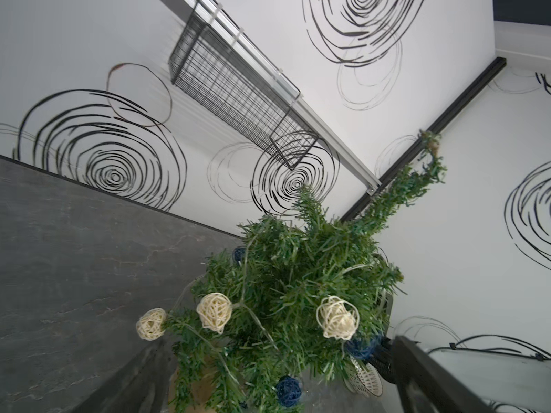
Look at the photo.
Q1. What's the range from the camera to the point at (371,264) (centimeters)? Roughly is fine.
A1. 23 cm

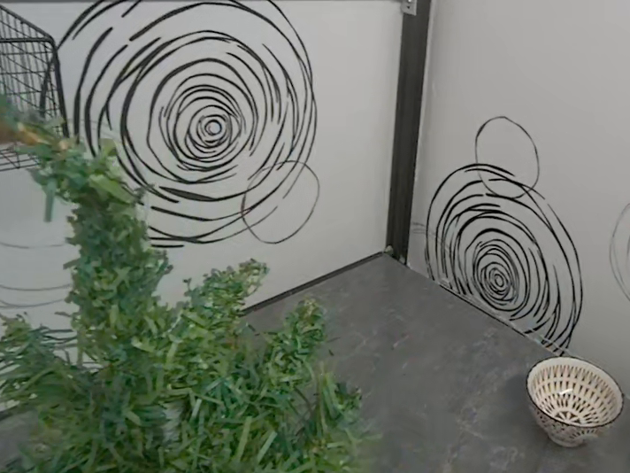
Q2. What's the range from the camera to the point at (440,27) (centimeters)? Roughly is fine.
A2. 89 cm

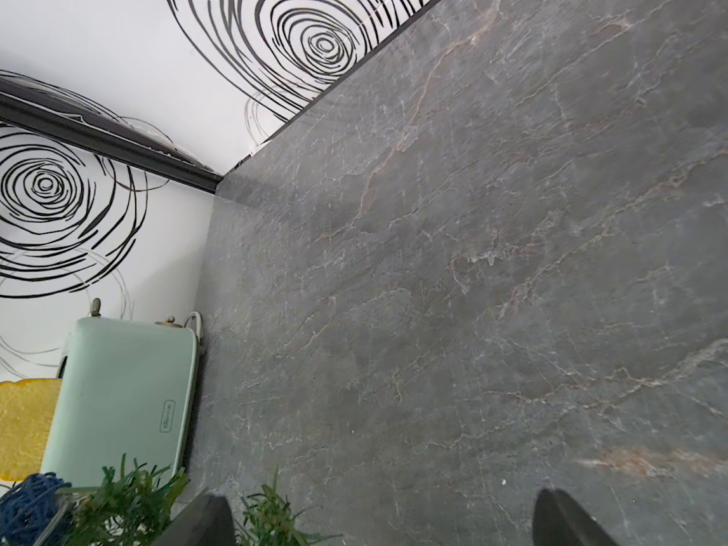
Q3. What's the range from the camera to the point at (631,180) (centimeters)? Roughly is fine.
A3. 20 cm

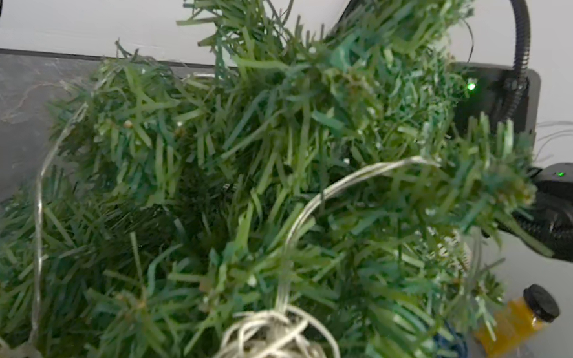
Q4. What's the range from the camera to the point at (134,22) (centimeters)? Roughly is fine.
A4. 66 cm

